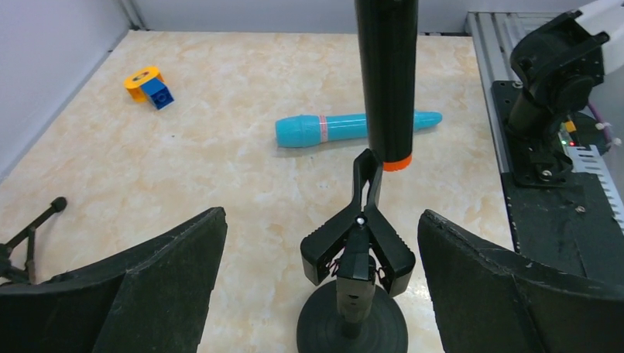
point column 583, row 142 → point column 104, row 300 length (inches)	22
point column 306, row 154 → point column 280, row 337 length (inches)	9
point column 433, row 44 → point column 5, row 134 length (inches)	29
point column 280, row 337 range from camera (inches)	13
